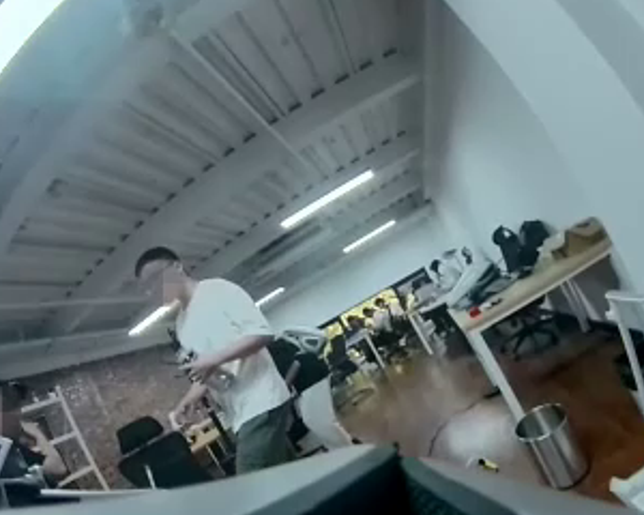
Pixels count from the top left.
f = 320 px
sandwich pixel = No sandwich in view
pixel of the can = (546, 443)
